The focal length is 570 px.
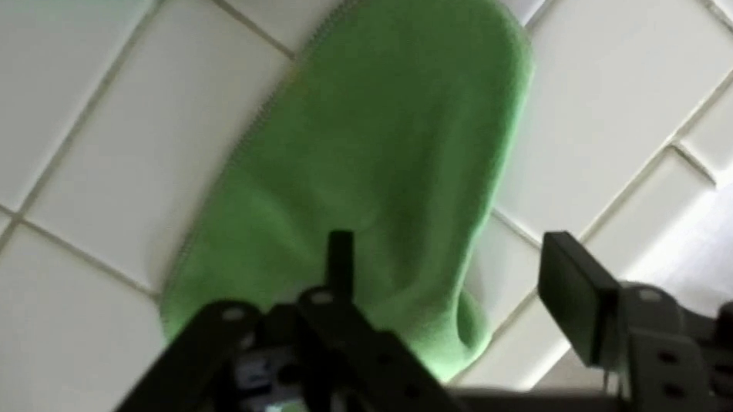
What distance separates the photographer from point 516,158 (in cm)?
22.7

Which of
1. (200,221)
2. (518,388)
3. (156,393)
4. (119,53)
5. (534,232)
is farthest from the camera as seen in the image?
(518,388)

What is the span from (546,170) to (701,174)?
0.221 ft

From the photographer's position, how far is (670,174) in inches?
9.38

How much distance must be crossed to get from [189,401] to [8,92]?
0.160 metres

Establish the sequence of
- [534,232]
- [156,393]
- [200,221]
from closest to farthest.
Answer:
1. [156,393]
2. [200,221]
3. [534,232]

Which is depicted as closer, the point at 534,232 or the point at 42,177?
the point at 42,177

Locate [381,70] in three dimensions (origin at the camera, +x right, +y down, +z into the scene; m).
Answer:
(0.005, -0.049, 0.203)

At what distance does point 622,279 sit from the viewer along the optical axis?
25.2 cm

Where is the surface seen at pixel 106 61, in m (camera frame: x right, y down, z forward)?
(-0.091, -0.051, 0.196)

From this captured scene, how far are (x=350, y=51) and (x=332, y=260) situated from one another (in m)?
0.089

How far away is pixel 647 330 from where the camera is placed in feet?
0.349

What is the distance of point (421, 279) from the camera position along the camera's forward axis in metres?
0.221

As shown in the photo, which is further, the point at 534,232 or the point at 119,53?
the point at 534,232

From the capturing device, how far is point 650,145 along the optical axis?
9.16 inches

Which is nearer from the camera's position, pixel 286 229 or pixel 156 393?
pixel 156 393

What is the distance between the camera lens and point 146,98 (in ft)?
0.661

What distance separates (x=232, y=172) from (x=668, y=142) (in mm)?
175

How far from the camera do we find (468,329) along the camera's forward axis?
0.244 m

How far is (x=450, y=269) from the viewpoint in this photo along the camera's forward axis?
0.725 feet

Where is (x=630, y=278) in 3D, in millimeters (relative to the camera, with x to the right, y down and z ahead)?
(116, 32, 252)

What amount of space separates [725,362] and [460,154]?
0.377 ft

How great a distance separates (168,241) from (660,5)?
0.208 metres
